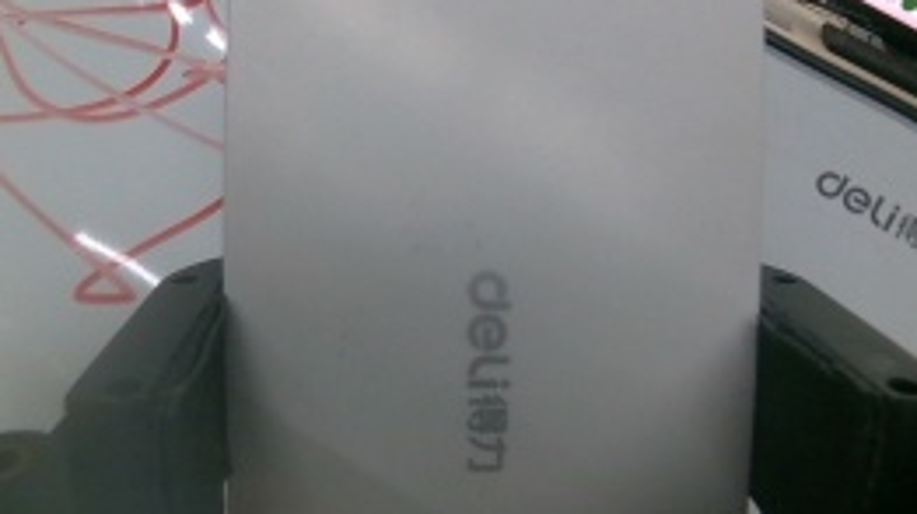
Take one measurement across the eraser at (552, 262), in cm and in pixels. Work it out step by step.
Physical size ≈ 5.9 cm
Opposite edges: (225, 262), (757, 262)
Size in the image = 757 − 225 = 532 px
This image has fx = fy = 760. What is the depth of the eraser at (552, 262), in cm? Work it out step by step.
Depth = focal length × physical size / size in the image = 760 × 5.9 / 532 = 8.4 cm
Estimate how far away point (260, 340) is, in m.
0.085
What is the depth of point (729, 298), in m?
0.084
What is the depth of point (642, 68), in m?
0.083
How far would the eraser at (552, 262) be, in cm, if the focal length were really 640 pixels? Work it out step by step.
Depth = focal length × physical size / size in the image = 640 × 5.9 / 532 = 7.1 cm
